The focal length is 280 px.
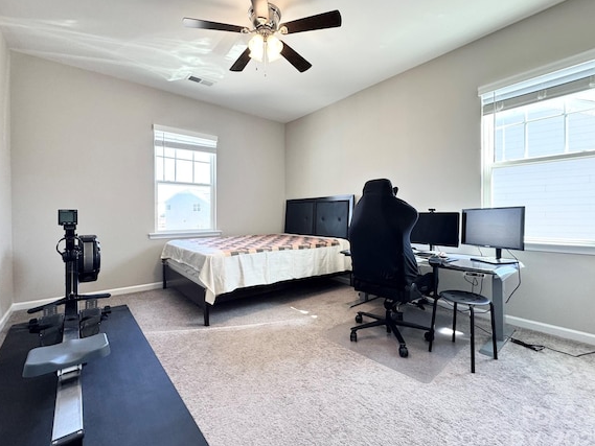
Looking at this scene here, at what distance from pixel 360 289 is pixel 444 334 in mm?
891

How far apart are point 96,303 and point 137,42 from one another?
9.49ft

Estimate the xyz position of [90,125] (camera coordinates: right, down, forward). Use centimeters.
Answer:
(-264, -125, 347)

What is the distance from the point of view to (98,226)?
3552mm

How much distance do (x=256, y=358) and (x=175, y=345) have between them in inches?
29.2

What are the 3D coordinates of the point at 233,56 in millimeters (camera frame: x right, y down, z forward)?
(-742, -1932, 3147)

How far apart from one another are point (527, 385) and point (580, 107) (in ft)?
7.73

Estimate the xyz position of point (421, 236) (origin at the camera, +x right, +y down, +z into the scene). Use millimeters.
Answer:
(1367, 145, 3051)

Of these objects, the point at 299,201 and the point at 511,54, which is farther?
the point at 299,201

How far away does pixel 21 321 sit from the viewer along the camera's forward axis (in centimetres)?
278

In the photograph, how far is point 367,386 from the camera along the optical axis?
1.79 metres

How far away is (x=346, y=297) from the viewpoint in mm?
3654

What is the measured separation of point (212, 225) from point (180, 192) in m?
0.73

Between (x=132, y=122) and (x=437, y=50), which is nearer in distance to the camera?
(x=437, y=50)

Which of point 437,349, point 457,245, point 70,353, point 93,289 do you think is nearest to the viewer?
point 70,353

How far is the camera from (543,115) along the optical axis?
2.59m

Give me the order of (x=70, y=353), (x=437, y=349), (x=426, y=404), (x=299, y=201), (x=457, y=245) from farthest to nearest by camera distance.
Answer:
(x=299, y=201)
(x=457, y=245)
(x=437, y=349)
(x=426, y=404)
(x=70, y=353)

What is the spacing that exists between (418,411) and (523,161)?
2499 millimetres

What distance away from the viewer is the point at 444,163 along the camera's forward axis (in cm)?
318

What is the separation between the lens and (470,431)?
1.42 meters

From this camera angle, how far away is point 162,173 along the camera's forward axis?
407 centimetres

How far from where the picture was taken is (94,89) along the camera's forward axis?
11.4 feet
